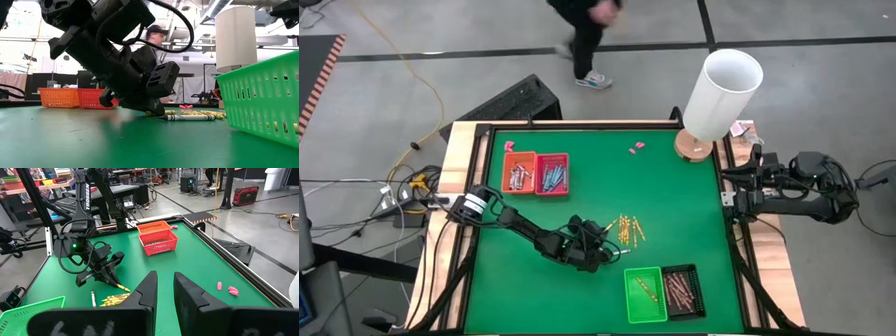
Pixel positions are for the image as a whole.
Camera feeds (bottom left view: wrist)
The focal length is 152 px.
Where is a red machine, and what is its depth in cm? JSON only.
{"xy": [246, 195], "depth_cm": 330.5}
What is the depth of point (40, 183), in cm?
220.7
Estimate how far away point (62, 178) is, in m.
2.26
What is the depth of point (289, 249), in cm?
190.7
